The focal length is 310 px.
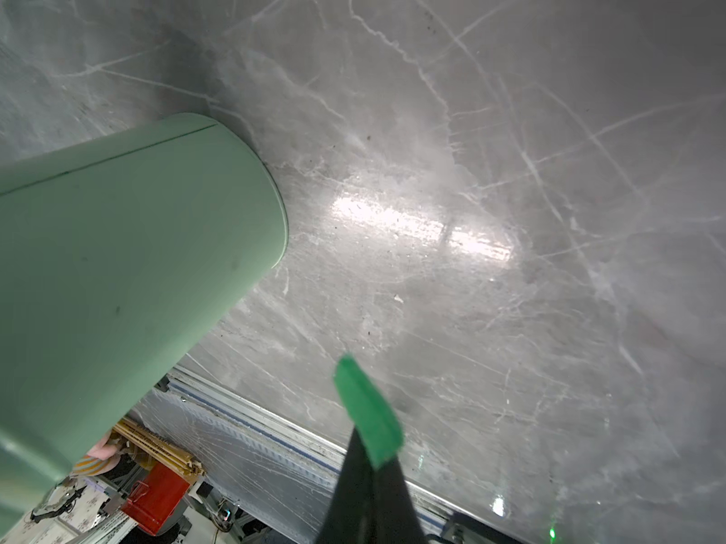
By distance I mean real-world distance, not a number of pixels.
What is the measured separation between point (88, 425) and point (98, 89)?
0.189 meters

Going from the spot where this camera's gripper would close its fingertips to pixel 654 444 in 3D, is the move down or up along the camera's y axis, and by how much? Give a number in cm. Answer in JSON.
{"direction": "down", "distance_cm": 4.4}

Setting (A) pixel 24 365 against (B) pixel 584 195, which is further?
(B) pixel 584 195

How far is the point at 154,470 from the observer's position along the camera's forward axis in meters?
0.688

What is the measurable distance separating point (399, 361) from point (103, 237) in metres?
0.180

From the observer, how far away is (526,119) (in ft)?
0.376

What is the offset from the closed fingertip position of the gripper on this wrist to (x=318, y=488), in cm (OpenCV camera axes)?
(-6.3, 23.6, 34.0)

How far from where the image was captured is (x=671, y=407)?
16.0 cm

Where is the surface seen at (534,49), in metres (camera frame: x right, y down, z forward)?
(0.058, -0.071, 0.103)

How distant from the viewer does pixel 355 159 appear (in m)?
0.149

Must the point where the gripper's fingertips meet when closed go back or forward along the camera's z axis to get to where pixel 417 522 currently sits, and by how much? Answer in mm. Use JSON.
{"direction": "back", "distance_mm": 35}

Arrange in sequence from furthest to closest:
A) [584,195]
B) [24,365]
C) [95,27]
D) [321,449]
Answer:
[321,449] → [95,27] → [584,195] → [24,365]

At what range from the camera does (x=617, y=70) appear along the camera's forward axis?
98 mm

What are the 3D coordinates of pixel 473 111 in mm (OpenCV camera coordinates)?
(44, -59, 119)

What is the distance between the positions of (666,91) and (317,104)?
0.421ft

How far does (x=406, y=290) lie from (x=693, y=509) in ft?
0.729

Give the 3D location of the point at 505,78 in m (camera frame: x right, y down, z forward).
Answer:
(0.052, -0.066, 0.110)

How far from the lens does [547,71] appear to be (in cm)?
10.5

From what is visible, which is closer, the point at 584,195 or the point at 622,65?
the point at 622,65

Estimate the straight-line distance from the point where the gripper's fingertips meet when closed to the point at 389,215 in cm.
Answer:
10.0

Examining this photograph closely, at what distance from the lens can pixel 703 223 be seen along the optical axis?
11.2 centimetres

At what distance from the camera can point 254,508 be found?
2.252ft

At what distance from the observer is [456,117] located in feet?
0.403

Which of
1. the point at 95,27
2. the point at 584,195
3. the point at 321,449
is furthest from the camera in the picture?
the point at 321,449

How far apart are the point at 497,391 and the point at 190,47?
254mm

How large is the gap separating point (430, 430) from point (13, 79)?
15.65 inches

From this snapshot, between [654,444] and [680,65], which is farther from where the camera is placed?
[654,444]
